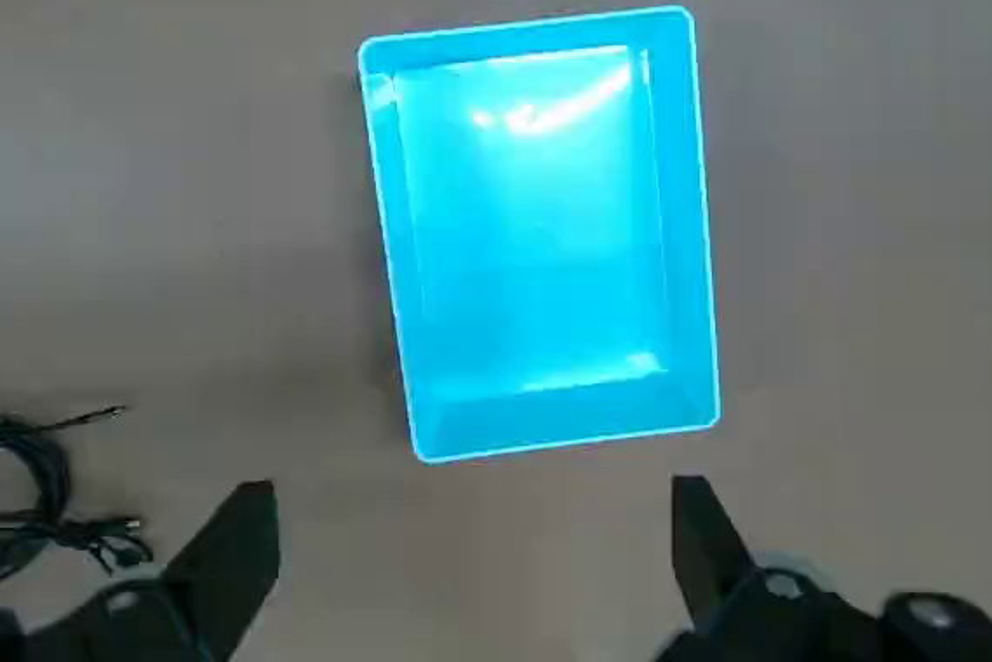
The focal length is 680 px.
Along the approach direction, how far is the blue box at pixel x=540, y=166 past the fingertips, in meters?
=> 0.443 m.
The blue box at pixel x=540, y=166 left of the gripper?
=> No.
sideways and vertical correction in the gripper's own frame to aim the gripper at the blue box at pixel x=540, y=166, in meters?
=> 0.027 m right / 0.074 m up.
